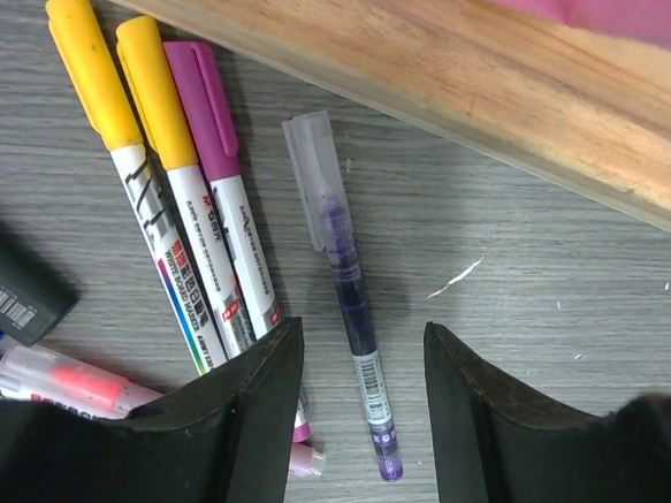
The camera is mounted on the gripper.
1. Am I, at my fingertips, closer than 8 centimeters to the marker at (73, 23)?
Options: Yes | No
No
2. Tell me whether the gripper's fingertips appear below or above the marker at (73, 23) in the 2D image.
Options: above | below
below
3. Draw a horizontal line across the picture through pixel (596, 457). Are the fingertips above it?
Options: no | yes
yes
